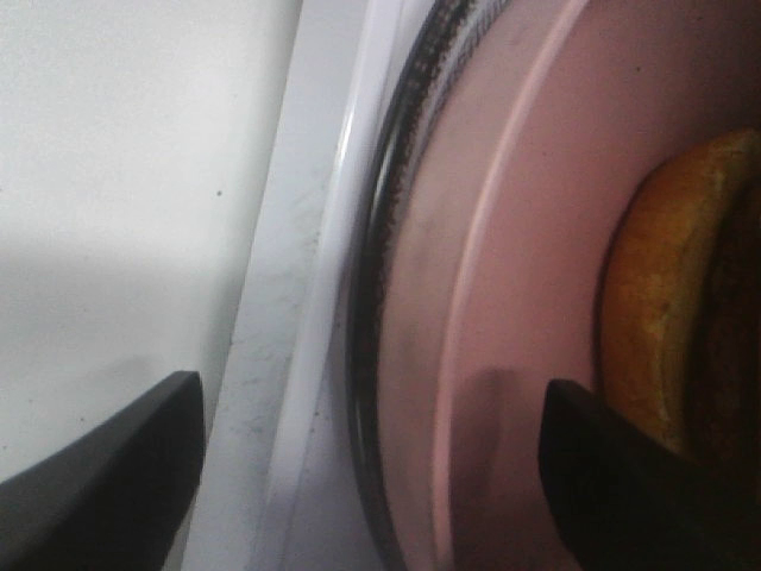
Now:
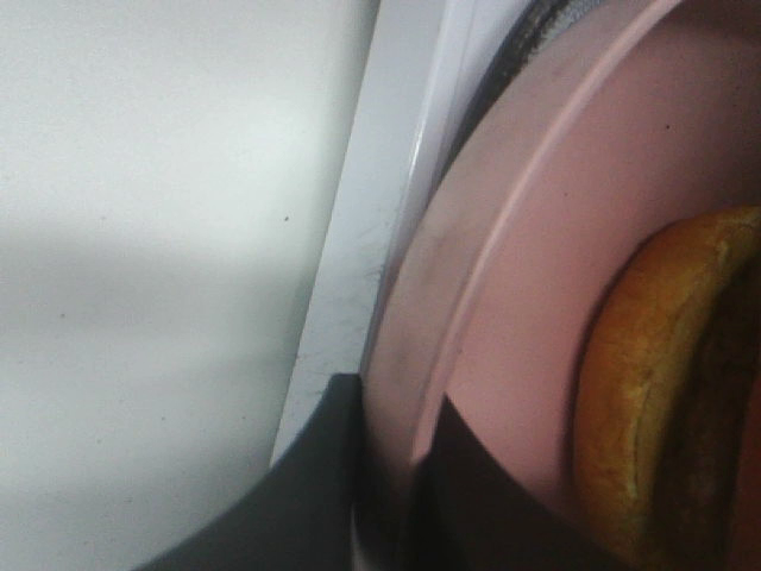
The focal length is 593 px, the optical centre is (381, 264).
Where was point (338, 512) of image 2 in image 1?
on the gripper
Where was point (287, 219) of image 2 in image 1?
[219, 194]
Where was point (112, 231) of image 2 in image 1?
[14, 203]
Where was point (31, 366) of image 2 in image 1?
out of view
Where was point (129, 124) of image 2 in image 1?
[32, 83]
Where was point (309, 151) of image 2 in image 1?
[242, 120]
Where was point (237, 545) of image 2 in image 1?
on the gripper
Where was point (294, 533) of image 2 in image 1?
on the gripper
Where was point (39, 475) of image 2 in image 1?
out of view
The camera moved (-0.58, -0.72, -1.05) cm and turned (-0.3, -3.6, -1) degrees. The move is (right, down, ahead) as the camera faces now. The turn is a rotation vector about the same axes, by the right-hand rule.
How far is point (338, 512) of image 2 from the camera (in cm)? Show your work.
In image 1: it moves with the camera, so can't triangulate
Depth ≈ 7.1 cm
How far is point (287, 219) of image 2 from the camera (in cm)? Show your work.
In image 1: (219, 194)
Lens distortion: small
Without the rotation = (219, 194) rotated by (0.3, 3.6, 1) degrees = (260, 189)
Disparity in y = 189 − 219 = -30 px
Pixels from centre = 189 − 264 = -75 px
Depth = (focal length × move down − pixels from centre × move ahead) / disparity = (593 × (-0.72) − (-75) × (-1.05)) / (-30) = (-426.96 − 78.75) / (-30) = -505.71 / (-30) = 16.9 cm
